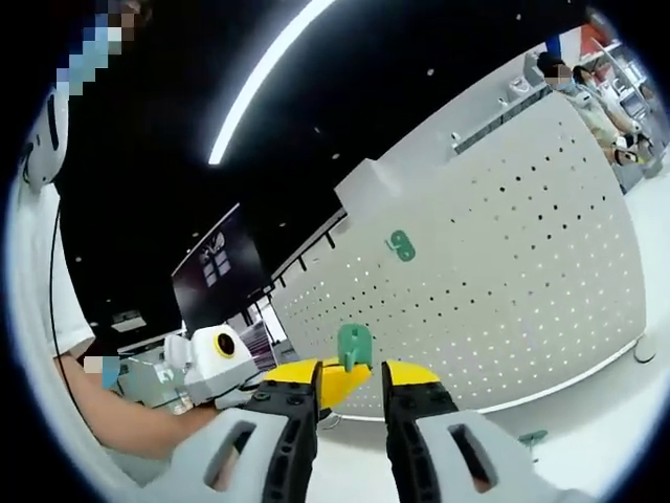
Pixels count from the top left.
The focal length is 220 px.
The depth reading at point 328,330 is 430 millimetres.
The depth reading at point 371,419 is 406 millimetres.
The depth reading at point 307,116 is 2061 millimetres.
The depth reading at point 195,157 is 1680 millimetres.
